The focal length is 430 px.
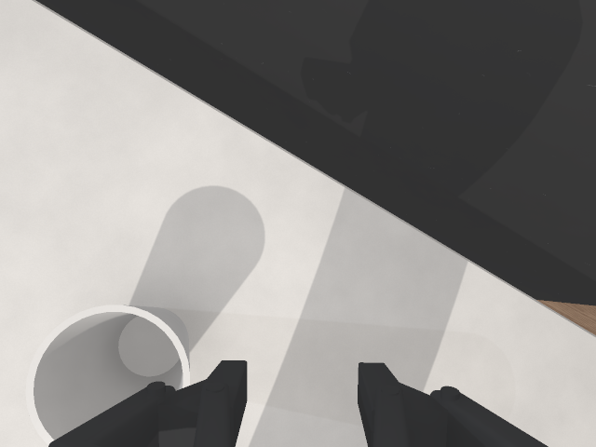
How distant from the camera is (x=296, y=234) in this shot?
0.302 m

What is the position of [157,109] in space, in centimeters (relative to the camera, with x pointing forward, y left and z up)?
(29.6, 9.7, 7.9)

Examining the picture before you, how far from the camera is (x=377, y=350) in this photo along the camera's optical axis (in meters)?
0.302

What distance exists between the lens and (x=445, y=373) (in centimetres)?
30.8

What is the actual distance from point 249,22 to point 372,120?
5.10 inches

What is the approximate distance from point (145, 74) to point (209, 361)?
7.95 inches

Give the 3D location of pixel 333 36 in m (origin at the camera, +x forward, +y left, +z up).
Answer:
(0.293, -0.025, 0.128)

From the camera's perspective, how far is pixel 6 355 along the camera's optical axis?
0.266 m

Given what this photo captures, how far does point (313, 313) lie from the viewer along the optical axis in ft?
0.978

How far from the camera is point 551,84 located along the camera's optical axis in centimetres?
23.2

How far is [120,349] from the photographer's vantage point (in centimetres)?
27.3

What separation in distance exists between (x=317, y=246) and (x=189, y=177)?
101 millimetres

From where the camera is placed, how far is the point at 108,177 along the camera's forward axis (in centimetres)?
28.6

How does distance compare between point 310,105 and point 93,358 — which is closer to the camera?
point 93,358

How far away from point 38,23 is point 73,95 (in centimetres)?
5.5

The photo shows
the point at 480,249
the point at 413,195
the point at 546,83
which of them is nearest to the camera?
the point at 546,83
